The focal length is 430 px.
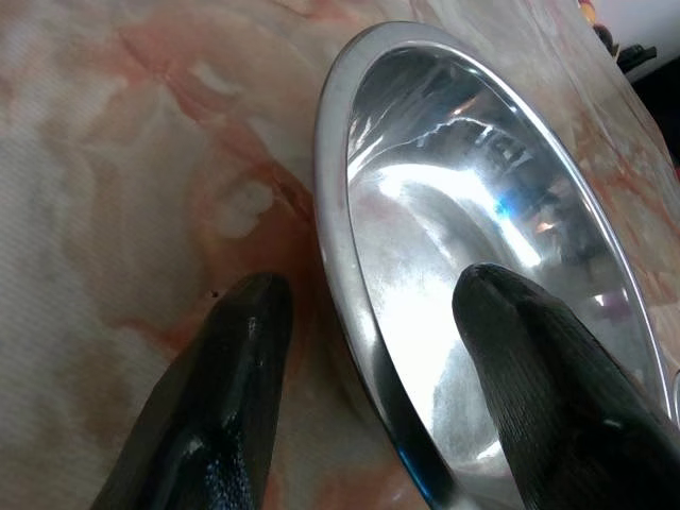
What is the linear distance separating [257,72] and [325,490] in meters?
0.135

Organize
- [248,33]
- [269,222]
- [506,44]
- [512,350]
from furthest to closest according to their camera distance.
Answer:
1. [506,44]
2. [248,33]
3. [269,222]
4. [512,350]

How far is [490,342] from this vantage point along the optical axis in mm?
87

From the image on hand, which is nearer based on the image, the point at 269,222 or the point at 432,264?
the point at 269,222

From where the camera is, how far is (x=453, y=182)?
190 mm

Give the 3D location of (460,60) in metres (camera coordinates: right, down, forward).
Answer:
(0.040, -0.067, 0.147)

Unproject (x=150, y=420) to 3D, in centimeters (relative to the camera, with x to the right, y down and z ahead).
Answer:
(-2.9, 2.5, 6.5)

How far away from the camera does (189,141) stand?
0.126 metres

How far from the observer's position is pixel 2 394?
0.258 ft

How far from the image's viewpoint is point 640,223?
16.45 inches

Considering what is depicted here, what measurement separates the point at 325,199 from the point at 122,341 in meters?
0.055

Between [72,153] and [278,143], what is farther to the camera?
[278,143]

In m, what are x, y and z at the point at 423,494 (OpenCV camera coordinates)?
(0.013, 0.041, 0.073)

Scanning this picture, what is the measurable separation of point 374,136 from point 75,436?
124mm

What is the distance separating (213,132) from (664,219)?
555 millimetres

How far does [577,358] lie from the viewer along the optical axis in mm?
65

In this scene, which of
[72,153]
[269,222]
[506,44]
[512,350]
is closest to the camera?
[512,350]

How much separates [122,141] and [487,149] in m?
0.139

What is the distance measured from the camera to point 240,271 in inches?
4.72

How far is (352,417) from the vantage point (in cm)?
12.3

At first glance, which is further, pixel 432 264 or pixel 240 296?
pixel 432 264

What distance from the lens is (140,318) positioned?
9.9 cm

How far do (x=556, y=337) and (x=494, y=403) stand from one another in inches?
0.97
